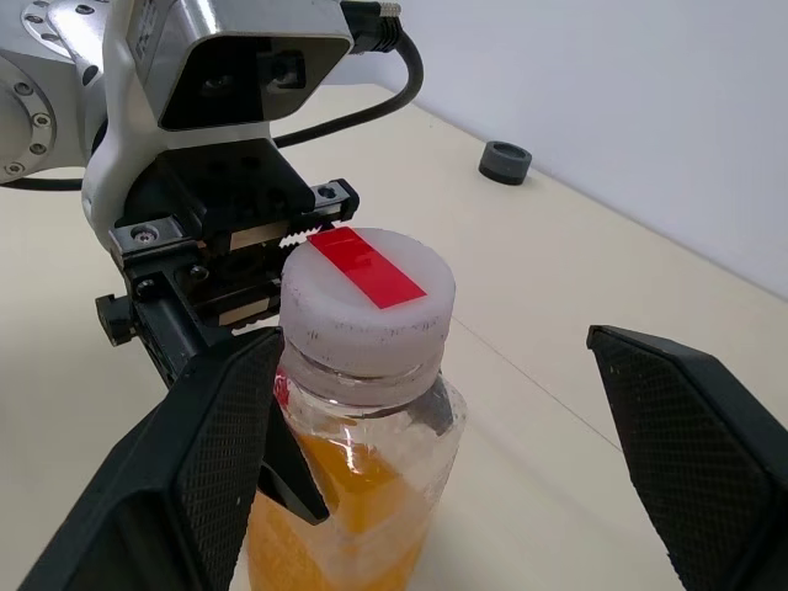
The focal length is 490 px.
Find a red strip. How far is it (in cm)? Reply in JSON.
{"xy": [387, 286], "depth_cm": 11.1}
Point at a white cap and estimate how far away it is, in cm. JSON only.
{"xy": [329, 319], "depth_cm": 10.2}
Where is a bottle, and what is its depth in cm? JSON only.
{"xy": [373, 413], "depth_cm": 11.3}
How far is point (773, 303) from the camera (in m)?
0.526
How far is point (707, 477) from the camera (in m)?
0.066
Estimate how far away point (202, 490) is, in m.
0.063
